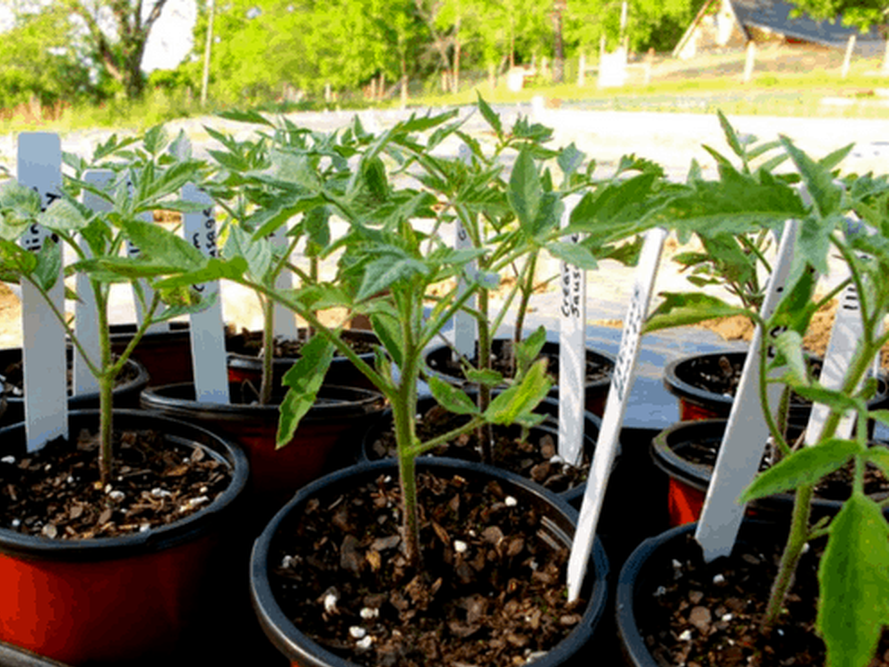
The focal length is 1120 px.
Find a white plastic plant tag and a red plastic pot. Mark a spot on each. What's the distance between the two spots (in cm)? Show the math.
White plastic plant tag: at (615, 413), depth ≈ 35.1 cm
Red plastic pot: at (99, 569), depth ≈ 40.1 cm
Gap across the image ≈ 18.2 cm
Depth gap = 40.1 - 35.1 = 5.0 cm
Total distance = √(gap across the image² + depth gap²) = √(18.2² + 5.0²) = 18.9 cm
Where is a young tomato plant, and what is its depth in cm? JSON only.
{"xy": [97, 246], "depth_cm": 42.5}
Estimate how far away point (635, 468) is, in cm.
56.5
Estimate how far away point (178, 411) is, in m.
0.52
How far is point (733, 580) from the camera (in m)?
0.38
